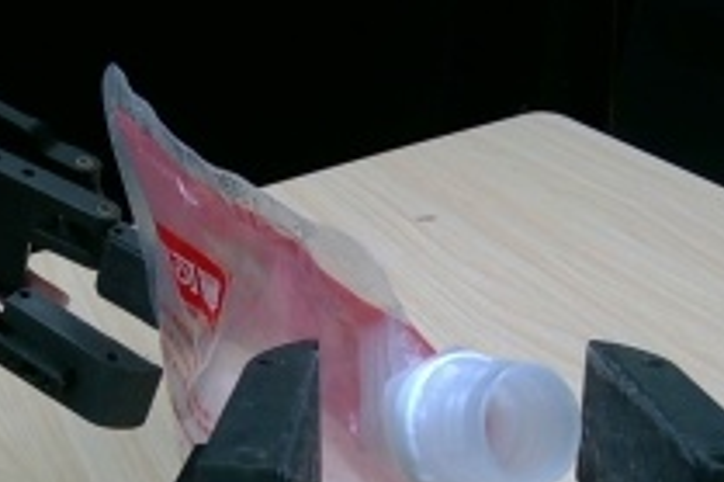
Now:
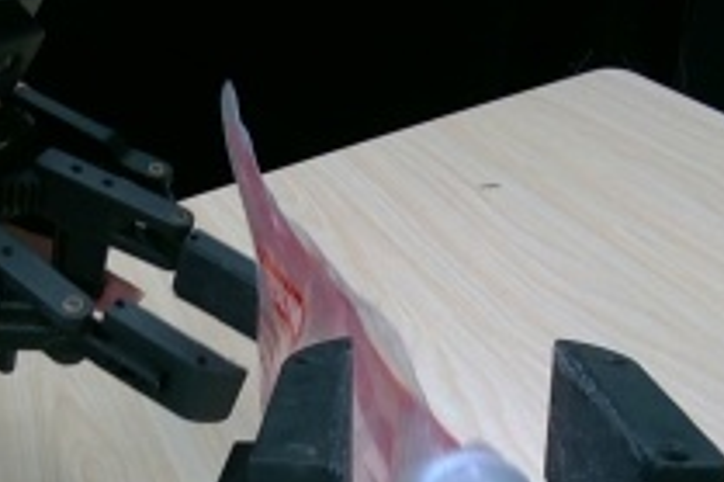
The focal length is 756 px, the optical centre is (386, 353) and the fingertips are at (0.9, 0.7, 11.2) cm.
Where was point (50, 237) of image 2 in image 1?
out of view
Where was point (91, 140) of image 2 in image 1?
[14, 129]
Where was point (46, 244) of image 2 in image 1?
out of view
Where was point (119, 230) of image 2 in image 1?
[40, 225]
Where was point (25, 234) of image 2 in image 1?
out of view
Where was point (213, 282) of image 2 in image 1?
[136, 279]
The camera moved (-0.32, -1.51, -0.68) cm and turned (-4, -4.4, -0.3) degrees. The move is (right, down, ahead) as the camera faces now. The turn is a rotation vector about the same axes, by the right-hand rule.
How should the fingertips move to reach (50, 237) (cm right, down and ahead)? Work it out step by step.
Match in image 1: out of view, so can't triangulate
Depth by eye ≈ 25.1 cm
Right of the camera = (x − centre x) × depth ÷ focal length = (50 − 386) × 25.1 ÷ 756 = -11.2 cm
Down from the camera = (y − centre y) × depth ÷ focal length = (237 − 353) × 25.1 ÷ 756 = -3.9 cm
From the fingertips = (right, down, depth) − fingertips = (-11.2, -3.9, 25.1) − (0.9, 0.7, 11.2) = (-12.1, -4.6, 13.9) cm
Between the fingers? no
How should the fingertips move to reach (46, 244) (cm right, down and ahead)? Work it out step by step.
Match in image 1: out of view, so can't triangulate
Depth by eye ≈ 25.0 cm
Right of the camera = (x − centre x) × depth ÷ focal length = (46 − 386) × 25.0 ÷ 756 = -11.2 cm
Down from the camera = (y − centre y) × depth ÷ focal length = (244 − 353) × 25.0 ÷ 756 = -3.6 cm
From the fingertips = (right, down, depth) − fingertips = (-11.2, -3.6, 25.0) − (0.9, 0.7, 11.2) = (-12.1, -4.3, 13.8) cm
Between the fingers? no
